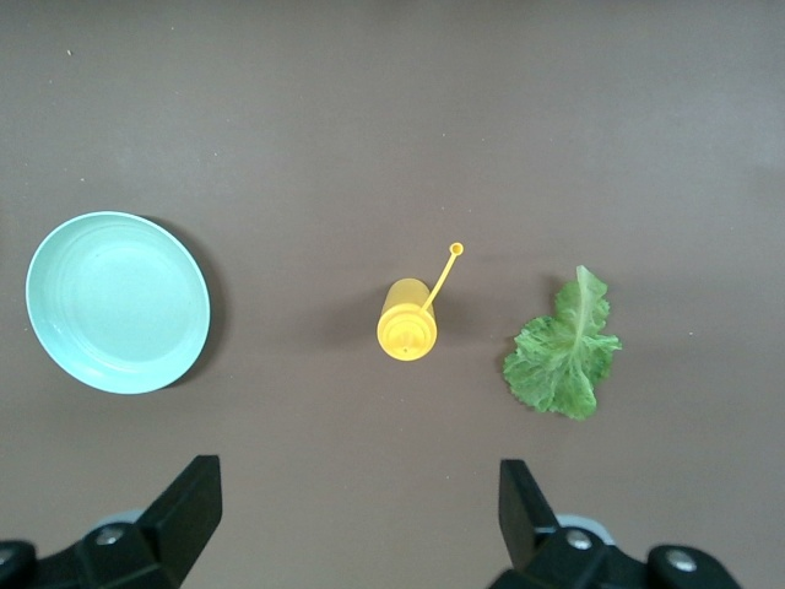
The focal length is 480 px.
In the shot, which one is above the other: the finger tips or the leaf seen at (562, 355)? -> the leaf seen at (562, 355)
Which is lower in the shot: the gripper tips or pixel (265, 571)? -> pixel (265, 571)
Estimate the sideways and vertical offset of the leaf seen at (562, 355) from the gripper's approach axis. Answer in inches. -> right: 7.5, then down: 1.6
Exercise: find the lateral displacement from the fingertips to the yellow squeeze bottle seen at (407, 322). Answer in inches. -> right: 0.9
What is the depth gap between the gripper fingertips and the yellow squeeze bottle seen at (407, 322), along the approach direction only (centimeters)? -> 20.7
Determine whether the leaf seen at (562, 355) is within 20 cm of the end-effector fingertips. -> no
